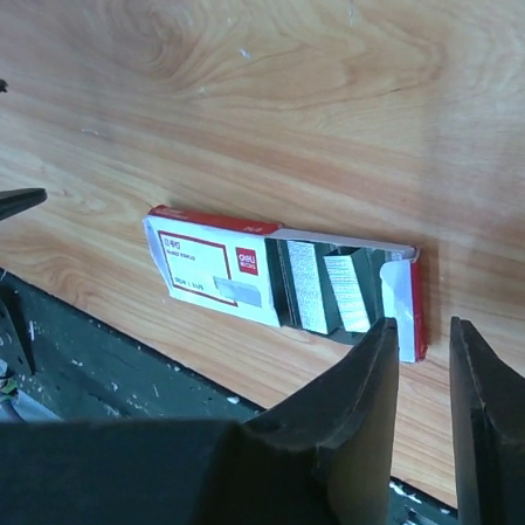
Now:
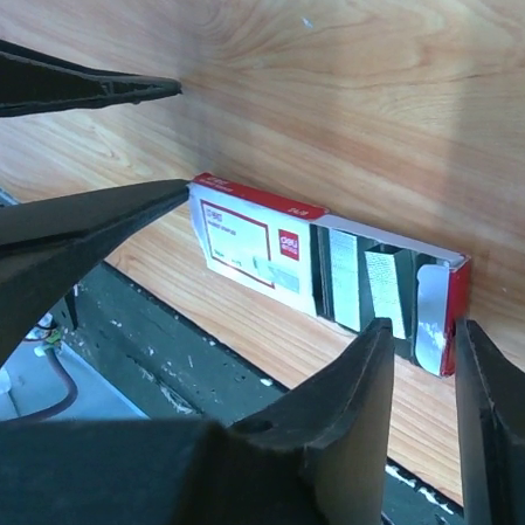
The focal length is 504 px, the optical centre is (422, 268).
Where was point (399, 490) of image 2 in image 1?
hidden
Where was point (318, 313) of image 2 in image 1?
[282, 324]
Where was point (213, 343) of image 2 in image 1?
[178, 368]
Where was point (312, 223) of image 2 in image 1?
[268, 238]
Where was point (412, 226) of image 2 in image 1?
[357, 229]
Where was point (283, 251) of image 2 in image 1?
[242, 269]
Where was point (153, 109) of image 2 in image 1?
[103, 144]
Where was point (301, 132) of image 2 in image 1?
[247, 154]
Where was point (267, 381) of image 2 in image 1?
[233, 399]
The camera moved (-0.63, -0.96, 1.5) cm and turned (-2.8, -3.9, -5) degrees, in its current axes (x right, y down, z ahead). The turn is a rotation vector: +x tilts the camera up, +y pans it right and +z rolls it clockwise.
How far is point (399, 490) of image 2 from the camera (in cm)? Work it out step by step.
In image 1: hidden, so can't triangulate
Depth by eye ≈ 21.4 cm
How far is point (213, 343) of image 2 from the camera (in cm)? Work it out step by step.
In image 1: (178, 368)
Lens distortion: small
Without the rotation = (178, 368) rotated by (2.8, 3.9, 5) degrees = (214, 321)
Parallax in y = 321 - 343 = -22 px
Pixels from centre = 321 - 268 = 53 px
Depth = (focal length · move down - pixels from centre · move ahead) / parallax = (504 · (-0.96) - 53 · 1.5) / (-22) = (-483.84 - 79.5) / (-22) = -563.34 / (-22) = 25.6 cm
